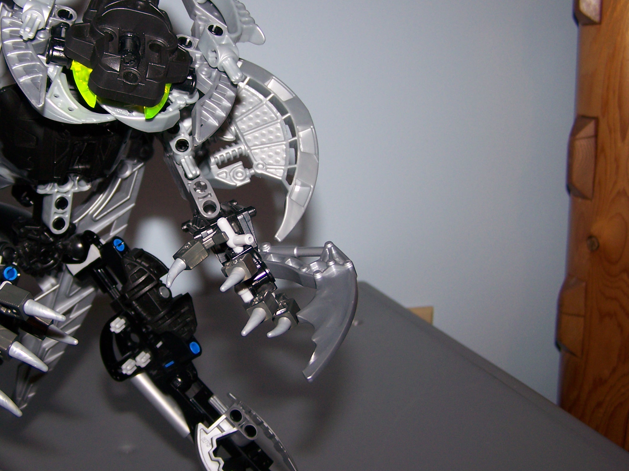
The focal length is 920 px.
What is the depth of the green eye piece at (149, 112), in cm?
29.1
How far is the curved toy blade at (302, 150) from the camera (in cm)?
33.4
